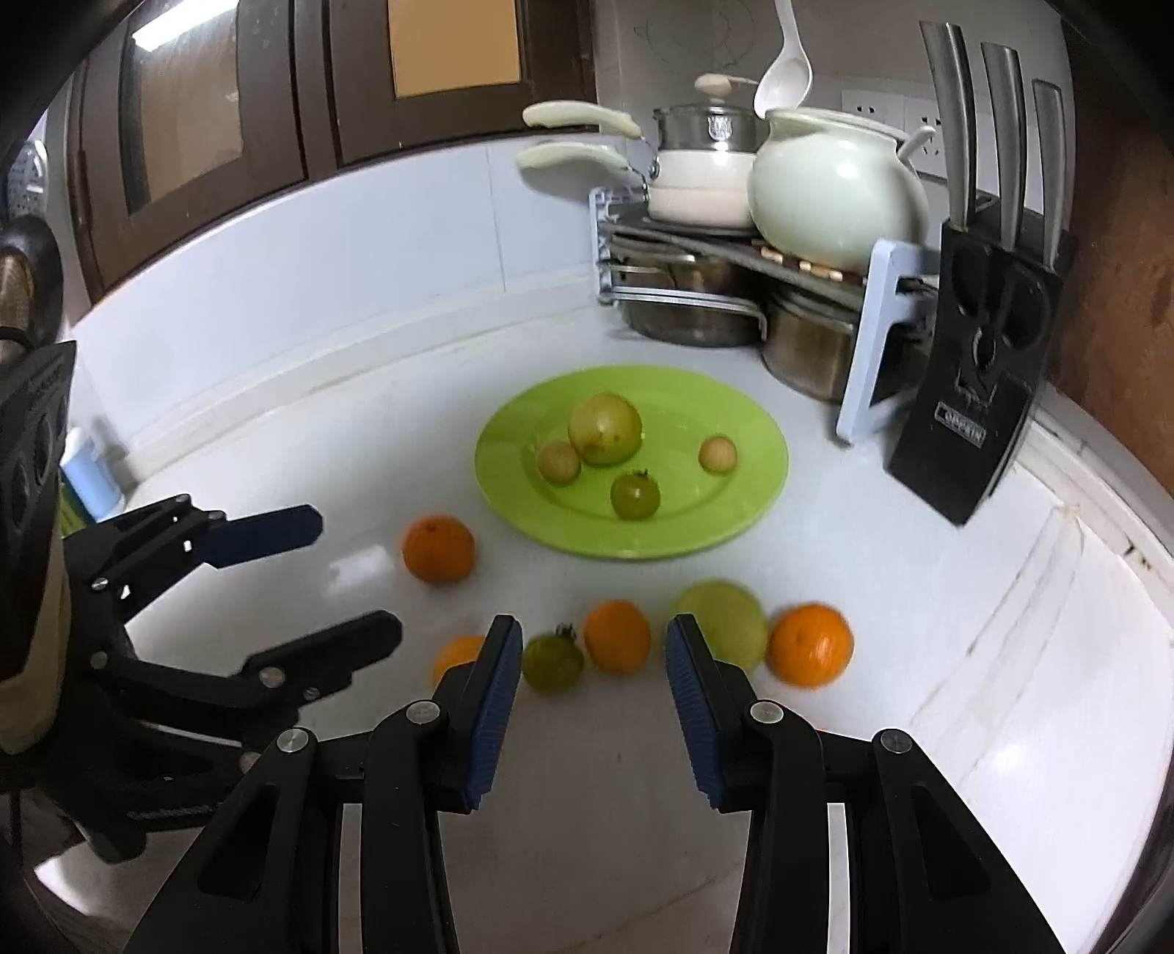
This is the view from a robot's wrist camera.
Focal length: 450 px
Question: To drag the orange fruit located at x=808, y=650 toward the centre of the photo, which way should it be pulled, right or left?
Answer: Left.

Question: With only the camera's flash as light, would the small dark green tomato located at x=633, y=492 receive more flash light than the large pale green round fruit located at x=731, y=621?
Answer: No.

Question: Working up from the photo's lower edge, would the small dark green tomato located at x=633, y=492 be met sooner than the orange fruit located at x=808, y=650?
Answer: No.

